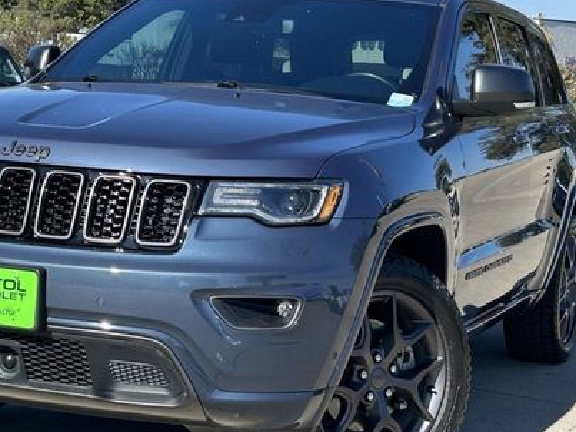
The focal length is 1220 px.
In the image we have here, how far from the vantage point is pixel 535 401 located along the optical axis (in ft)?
18.7

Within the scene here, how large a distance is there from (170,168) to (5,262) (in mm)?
573

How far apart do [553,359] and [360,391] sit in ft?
9.20

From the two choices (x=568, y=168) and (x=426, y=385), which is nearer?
(x=426, y=385)

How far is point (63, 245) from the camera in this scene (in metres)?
3.60

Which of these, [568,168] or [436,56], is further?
[568,168]

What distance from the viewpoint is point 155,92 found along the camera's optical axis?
4446 mm

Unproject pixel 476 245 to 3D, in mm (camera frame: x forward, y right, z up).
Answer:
(4933, 758, -118)

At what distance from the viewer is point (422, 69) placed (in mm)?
4765

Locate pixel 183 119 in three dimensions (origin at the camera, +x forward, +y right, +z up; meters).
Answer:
(3.88, -0.33, 0.31)

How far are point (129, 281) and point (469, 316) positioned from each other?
190 centimetres

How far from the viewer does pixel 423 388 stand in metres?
4.26

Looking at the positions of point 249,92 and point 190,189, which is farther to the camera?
point 249,92

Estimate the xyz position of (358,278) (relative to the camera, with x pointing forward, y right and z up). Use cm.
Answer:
(369, 21, -19)

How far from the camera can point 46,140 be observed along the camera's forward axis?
12.1ft

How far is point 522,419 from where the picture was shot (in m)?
5.33

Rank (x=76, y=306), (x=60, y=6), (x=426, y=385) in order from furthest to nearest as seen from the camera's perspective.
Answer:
(x=60, y=6) → (x=426, y=385) → (x=76, y=306)

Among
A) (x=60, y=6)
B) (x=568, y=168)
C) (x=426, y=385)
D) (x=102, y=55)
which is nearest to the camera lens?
(x=426, y=385)

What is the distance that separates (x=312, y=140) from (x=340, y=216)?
28 centimetres

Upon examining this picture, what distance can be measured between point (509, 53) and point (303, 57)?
4.94ft

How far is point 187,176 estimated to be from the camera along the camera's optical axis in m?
3.54

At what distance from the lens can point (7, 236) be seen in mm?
3672

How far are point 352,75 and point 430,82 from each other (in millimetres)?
307
